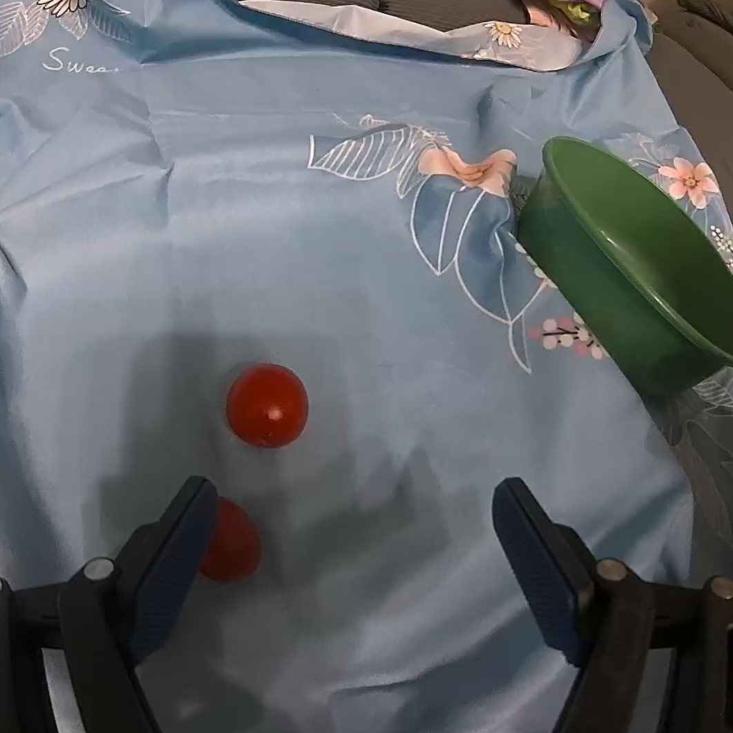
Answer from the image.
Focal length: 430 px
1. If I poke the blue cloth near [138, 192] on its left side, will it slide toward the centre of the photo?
Yes.
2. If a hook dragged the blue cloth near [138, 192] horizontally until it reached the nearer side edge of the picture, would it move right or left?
Left.
